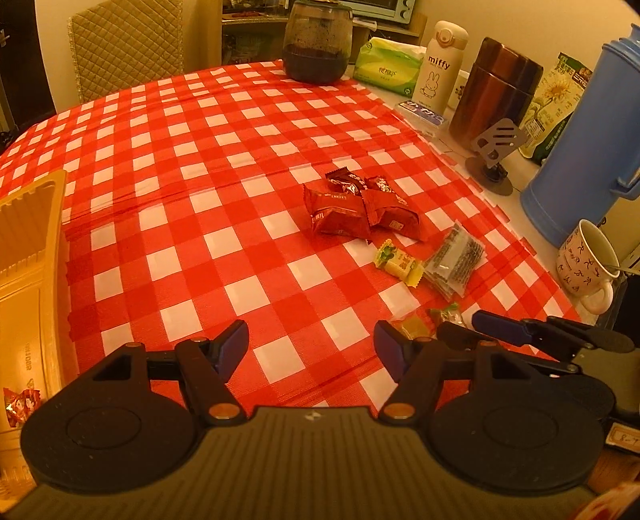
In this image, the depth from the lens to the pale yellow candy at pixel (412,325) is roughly 21.7cm.
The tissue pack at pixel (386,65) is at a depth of 50.9cm.
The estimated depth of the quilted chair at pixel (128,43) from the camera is 71.3cm.
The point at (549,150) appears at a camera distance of 42.5cm.
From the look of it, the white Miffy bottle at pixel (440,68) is 40.4cm from the camera.
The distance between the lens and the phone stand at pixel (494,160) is 34.0cm.
